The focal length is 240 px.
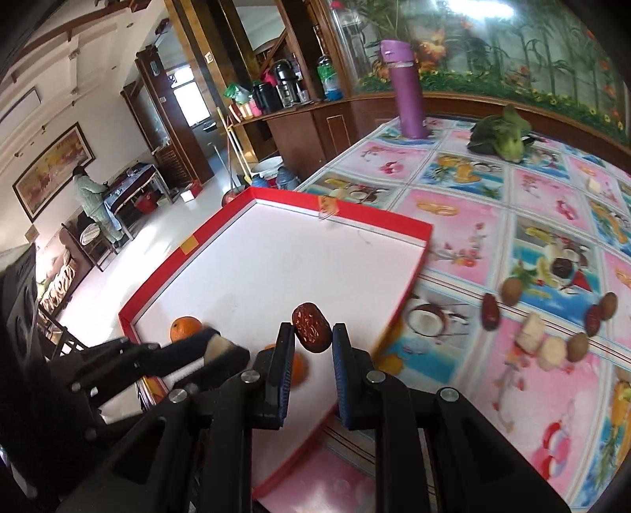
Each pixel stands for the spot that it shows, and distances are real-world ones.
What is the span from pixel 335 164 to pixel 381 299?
28.3 centimetres

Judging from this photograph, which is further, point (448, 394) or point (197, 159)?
point (197, 159)

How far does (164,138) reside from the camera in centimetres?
311.0

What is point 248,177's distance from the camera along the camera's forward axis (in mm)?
2085

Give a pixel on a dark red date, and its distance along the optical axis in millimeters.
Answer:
(310, 326), 121 millimeters

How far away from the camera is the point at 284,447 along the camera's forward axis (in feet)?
0.42

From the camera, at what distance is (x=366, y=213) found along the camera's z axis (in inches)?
9.63

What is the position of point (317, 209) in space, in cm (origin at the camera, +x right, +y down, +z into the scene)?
(0.5, -6.8, 28.6)

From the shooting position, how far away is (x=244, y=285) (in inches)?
9.55

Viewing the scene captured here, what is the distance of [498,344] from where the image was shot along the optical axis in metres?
0.14

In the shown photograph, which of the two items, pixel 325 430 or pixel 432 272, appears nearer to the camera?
pixel 325 430

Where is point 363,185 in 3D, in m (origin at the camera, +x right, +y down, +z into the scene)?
(0.075, -0.119, 0.338)

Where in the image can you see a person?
[92,205]

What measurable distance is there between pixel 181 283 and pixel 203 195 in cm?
306.0

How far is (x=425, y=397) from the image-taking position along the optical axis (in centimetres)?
6.9

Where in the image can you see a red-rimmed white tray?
[406,276]

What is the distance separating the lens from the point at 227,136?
1832mm

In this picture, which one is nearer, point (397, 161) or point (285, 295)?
point (285, 295)

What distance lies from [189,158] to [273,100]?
229.6 centimetres

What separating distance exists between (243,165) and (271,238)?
205.4 cm
